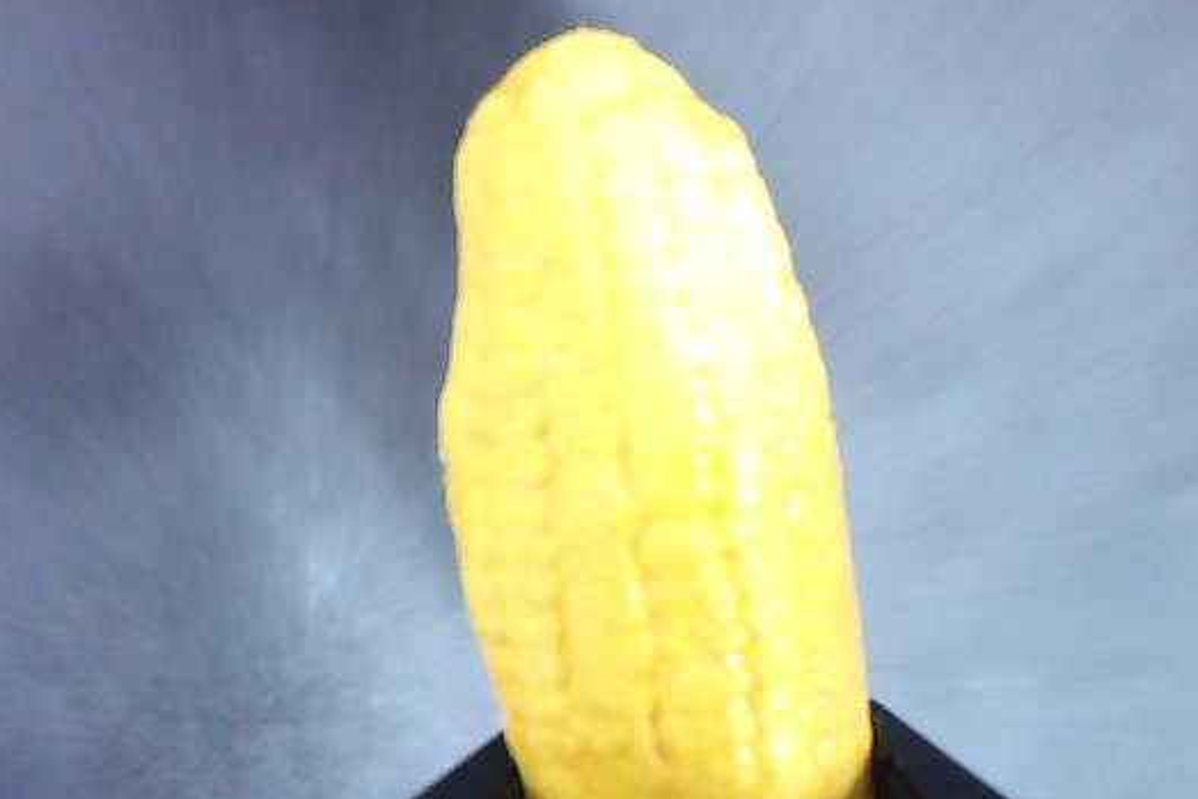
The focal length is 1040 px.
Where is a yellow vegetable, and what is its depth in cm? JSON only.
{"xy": [640, 440], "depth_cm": 10.2}
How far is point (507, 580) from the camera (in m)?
0.109
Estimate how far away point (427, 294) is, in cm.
19.8
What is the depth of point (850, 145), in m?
0.202
